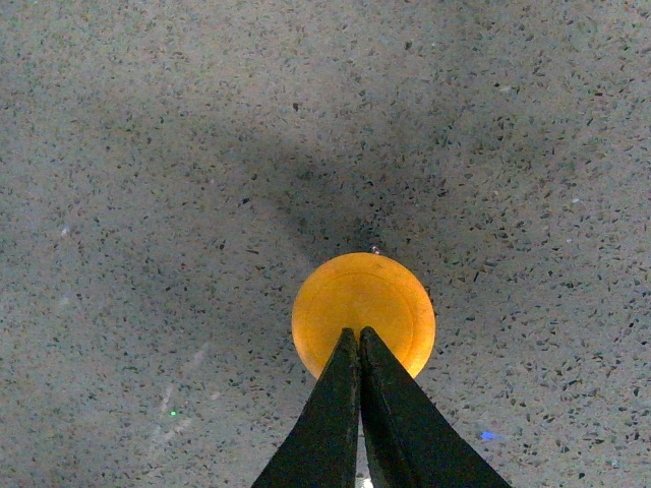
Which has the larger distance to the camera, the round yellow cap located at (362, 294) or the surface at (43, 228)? surface at (43, 228)
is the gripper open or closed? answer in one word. closed
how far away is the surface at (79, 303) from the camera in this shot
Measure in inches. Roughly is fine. 8
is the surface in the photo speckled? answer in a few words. yes, it's speckled
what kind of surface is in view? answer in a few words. a grey speckled surface
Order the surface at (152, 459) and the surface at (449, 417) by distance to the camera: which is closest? surface at (449, 417)
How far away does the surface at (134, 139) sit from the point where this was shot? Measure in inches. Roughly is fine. 8
